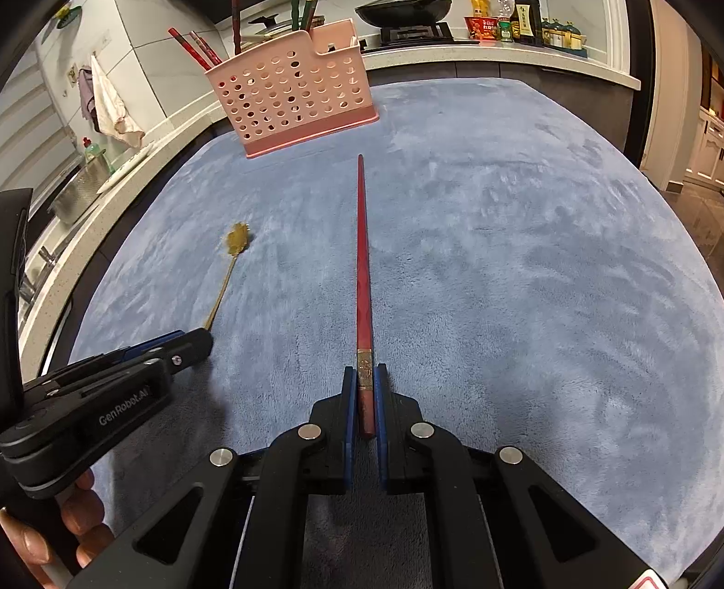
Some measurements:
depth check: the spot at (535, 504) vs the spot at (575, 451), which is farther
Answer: the spot at (575, 451)
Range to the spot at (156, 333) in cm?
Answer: 18.5 centimeters
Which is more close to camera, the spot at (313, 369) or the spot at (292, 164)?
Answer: the spot at (313, 369)
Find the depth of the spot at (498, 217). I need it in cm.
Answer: 16.6 centimeters
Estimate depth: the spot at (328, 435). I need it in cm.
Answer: 7.6 centimeters
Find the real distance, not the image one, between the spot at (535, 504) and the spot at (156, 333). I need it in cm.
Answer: 25.2 centimeters
